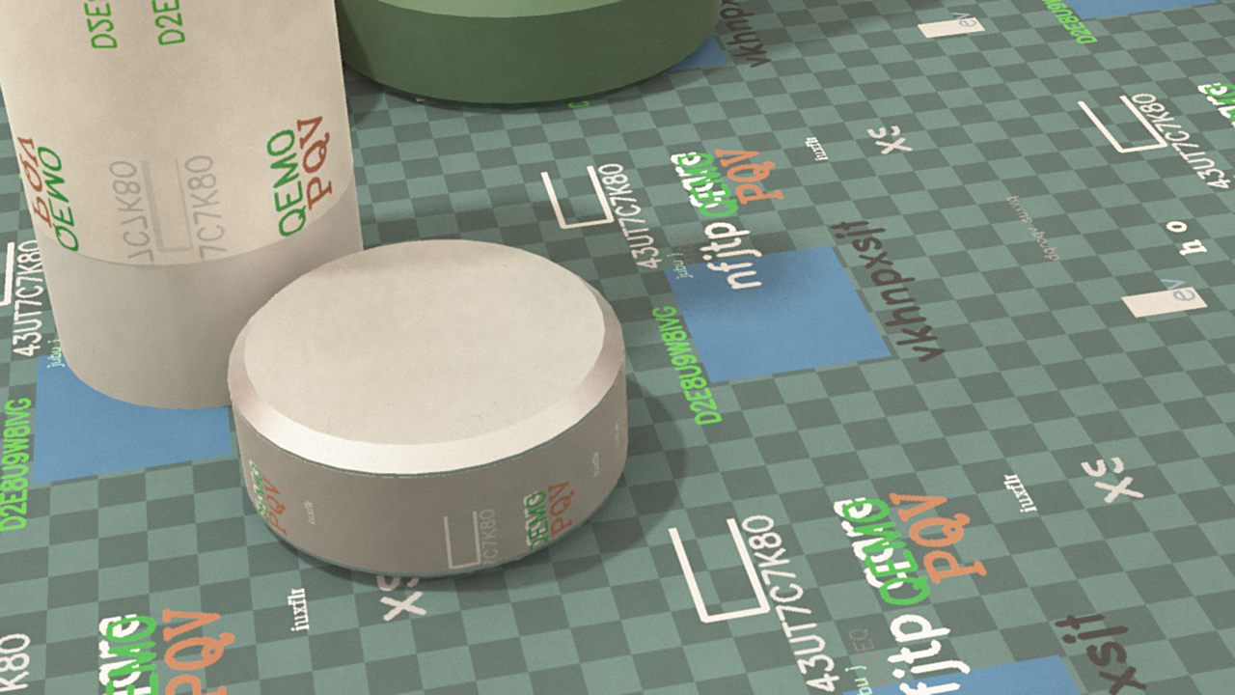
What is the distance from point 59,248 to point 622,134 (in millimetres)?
176

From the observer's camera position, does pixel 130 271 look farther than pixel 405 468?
Yes

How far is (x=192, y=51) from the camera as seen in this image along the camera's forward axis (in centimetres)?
43.0

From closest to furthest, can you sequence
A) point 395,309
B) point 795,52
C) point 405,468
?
1. point 405,468
2. point 395,309
3. point 795,52

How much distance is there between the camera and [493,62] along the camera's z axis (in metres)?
0.584

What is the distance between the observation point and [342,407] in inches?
16.54

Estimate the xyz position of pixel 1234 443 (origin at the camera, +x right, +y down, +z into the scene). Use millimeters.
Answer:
(137, 21, 458)

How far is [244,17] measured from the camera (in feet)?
1.419

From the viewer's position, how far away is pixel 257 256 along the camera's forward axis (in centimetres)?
46.3

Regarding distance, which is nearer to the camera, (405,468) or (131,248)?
(405,468)

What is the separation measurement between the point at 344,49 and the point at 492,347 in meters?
0.204

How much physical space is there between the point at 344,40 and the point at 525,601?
9.58 inches

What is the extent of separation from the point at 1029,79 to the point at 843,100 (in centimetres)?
5.6

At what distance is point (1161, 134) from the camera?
57.2cm

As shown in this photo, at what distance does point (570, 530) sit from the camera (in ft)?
1.422

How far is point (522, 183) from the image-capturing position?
56.1 cm

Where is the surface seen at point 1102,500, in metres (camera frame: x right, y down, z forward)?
(0.104, 0.033, 0.443)

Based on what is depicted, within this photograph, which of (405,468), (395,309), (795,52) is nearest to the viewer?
(405,468)

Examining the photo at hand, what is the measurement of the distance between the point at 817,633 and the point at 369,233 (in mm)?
189

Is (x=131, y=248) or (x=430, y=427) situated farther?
(x=131, y=248)

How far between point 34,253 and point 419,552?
17.7 centimetres

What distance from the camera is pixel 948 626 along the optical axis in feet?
1.353

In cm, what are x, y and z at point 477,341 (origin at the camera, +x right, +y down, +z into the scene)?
(-3.0, -0.1, 43.8)
